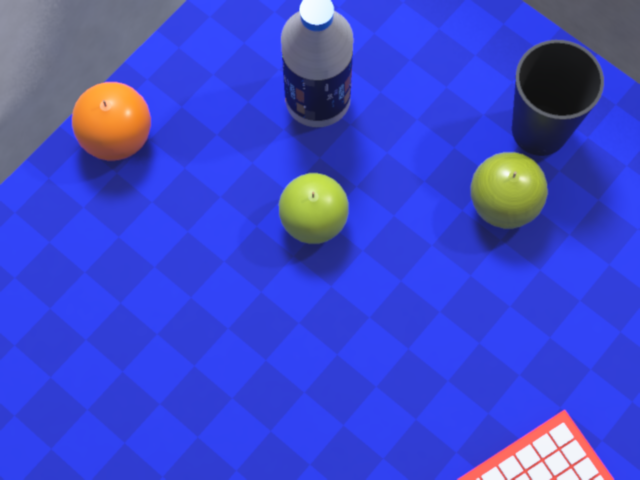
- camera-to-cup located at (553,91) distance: 124.5 cm.
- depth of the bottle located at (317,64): 114.8 cm.
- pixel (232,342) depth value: 119.3 cm.
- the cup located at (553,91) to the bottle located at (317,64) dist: 25.5 cm.
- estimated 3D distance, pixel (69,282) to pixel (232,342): 17.1 cm.
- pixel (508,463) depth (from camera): 113.6 cm.
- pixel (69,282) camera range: 121.3 cm.
